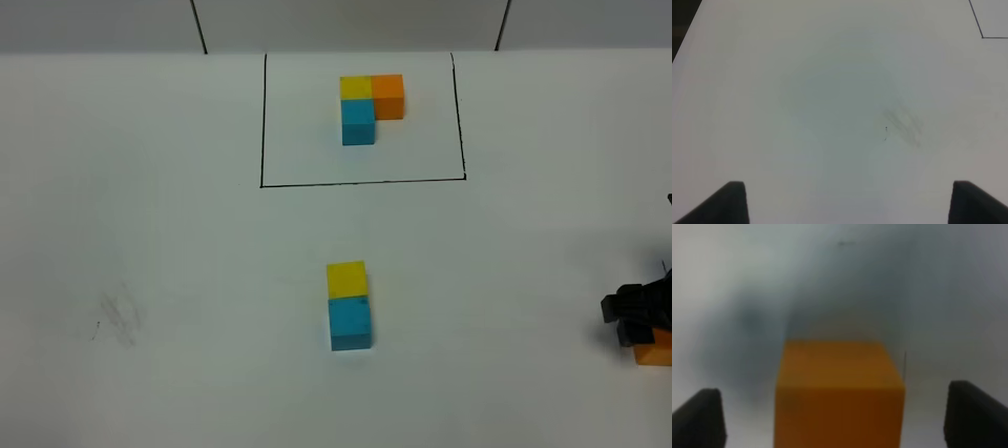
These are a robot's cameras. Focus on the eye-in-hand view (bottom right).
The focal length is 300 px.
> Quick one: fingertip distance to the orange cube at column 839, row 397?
~1.6 centimetres
